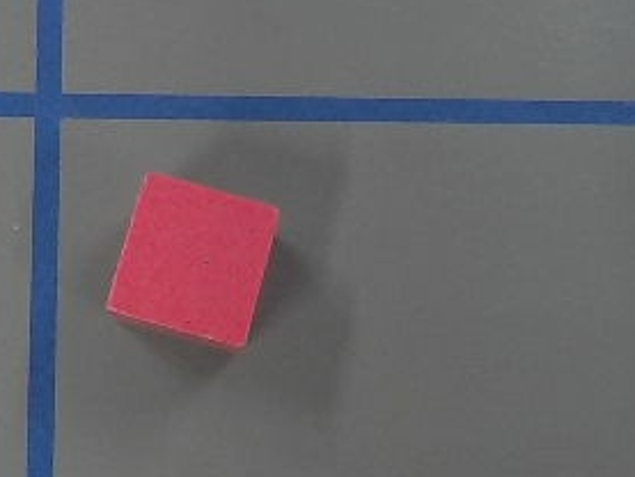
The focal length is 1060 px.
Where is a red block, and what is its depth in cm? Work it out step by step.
Location: (196, 255)
Edges: (174, 331), (213, 189)
Span in pixels = √((213 - 174)² + (331 - 189)²) = 147 px
Real span ≈ 5.1 cm
Distance from the camera = focal length · real span / span in pixels = 1060 · 5.1 / 147 = 36.8 cm
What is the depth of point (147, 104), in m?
0.425
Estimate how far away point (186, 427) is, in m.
0.412
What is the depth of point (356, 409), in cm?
41.7
